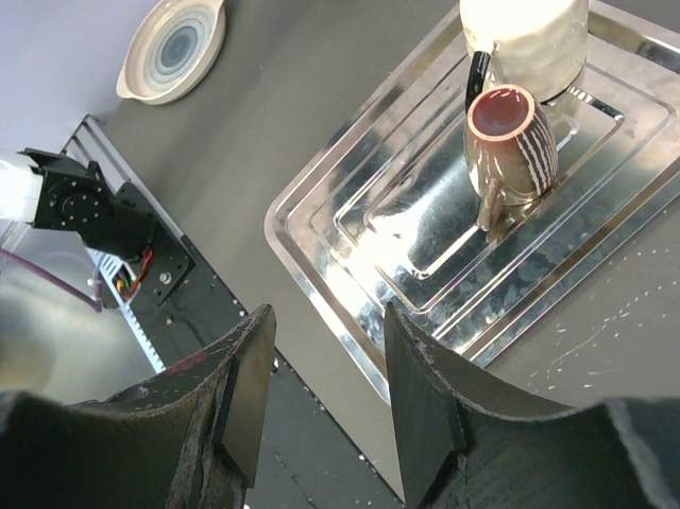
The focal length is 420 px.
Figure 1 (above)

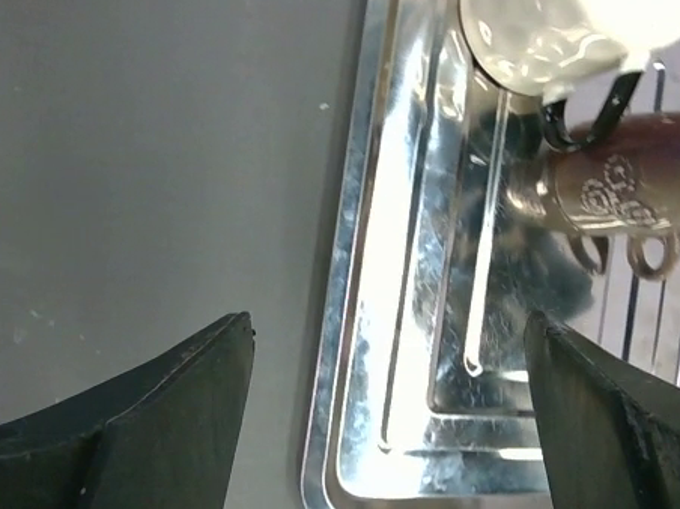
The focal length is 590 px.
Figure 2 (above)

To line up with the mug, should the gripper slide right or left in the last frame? Right
